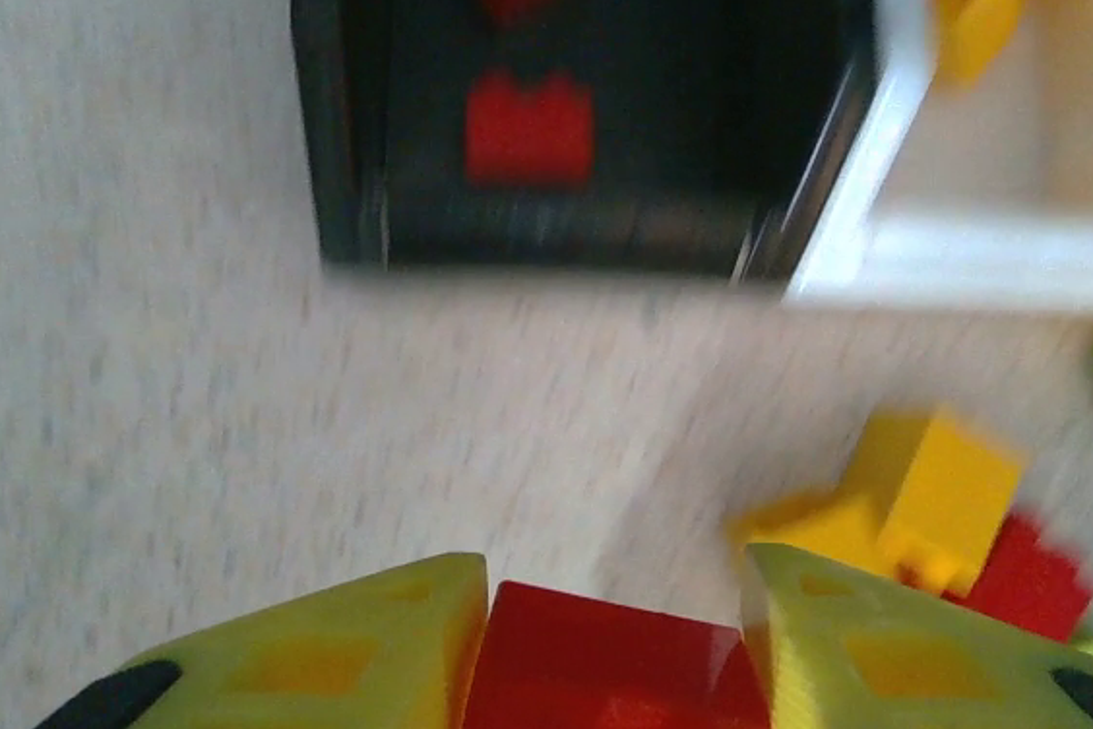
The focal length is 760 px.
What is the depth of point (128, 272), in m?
0.199
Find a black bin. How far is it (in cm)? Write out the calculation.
Position in the image: (338, 78)
Edges: (297, 67), (880, 67)
Size in pixels = 880 − 297 = 583 px
Real size ≈ 12.0 cm
Distance = focal length × real size / size in pixels = 760 × 12.0 / 583 = 15.6 cm
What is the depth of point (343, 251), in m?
0.176
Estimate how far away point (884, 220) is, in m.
0.193
